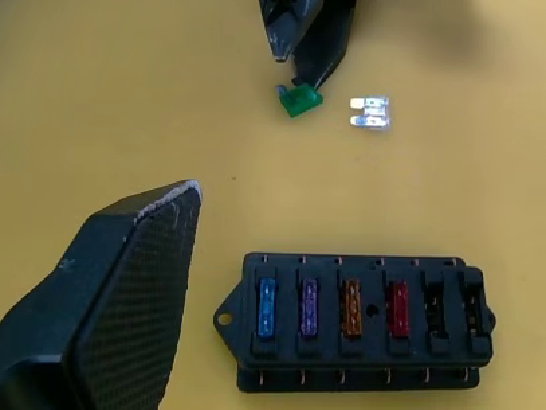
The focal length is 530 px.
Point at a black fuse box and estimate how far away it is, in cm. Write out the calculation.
Position in the image: (360, 320)
Opposite edges: (213, 322), (494, 322)
Span in pixels = 494 − 213 = 281 px
True span ≈ 10.4 cm
Depth = focal length × true span / span in pixels = 530 × 10.4 / 281 = 19.6 cm
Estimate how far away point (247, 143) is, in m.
0.239
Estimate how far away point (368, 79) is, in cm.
26.2
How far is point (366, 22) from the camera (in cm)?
27.7
